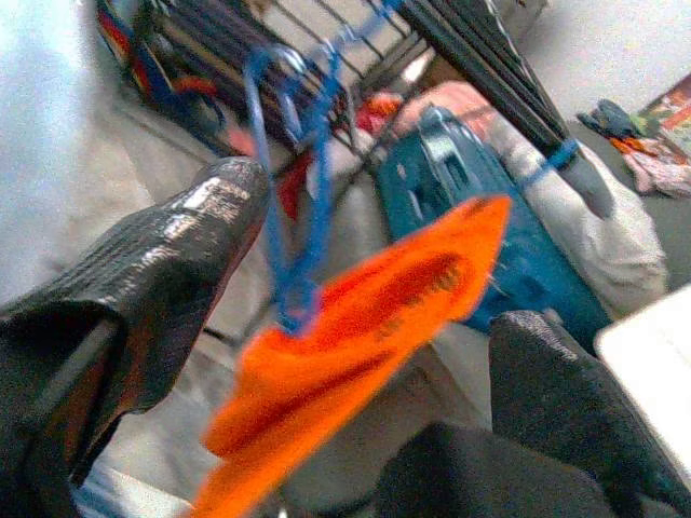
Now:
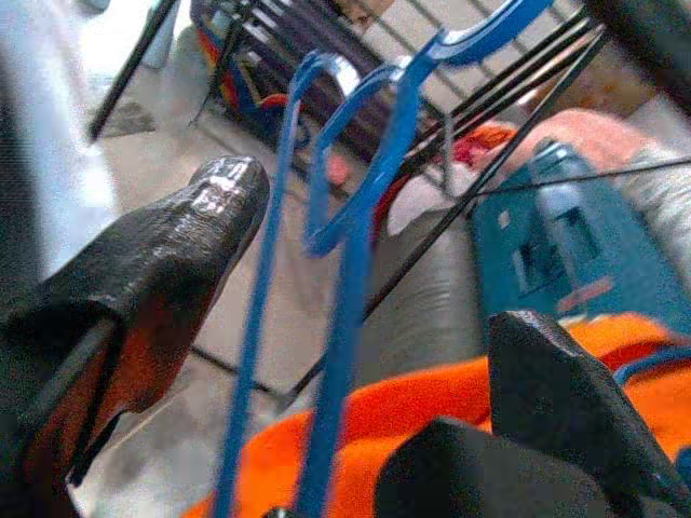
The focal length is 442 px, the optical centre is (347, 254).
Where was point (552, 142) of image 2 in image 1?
[432, 108]
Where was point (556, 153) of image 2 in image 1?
[435, 116]
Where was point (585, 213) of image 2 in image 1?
[459, 157]
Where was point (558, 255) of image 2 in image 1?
[442, 189]
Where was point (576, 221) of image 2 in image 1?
[452, 164]
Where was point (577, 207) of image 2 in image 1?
[453, 153]
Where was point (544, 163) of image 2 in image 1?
[427, 124]
